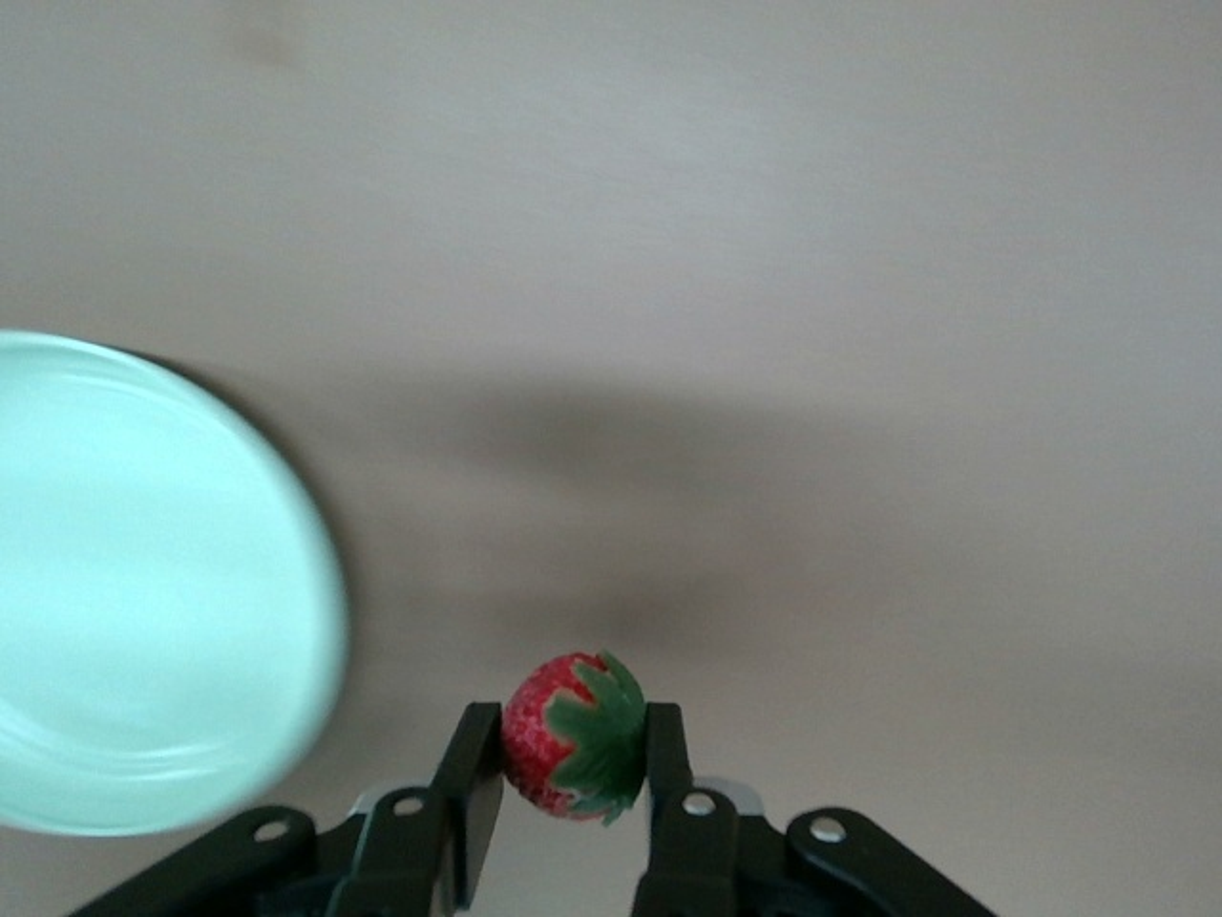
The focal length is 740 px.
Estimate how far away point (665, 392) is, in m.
0.278
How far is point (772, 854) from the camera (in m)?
0.111
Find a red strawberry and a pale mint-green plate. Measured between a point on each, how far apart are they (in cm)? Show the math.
Red strawberry: pixel (575, 717), depth ~ 13.9 cm
Pale mint-green plate: pixel (172, 581), depth ~ 29.2 cm
Difference across the image ~ 16.9 cm
Depth difference = 29.2 - 13.9 = 15.3 cm
Straight-line distance = sqrt(difference across the image**2 + depth difference**2) = sqrt(16.9**2 + 15.3**2) = 22.8 cm
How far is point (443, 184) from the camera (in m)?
0.261
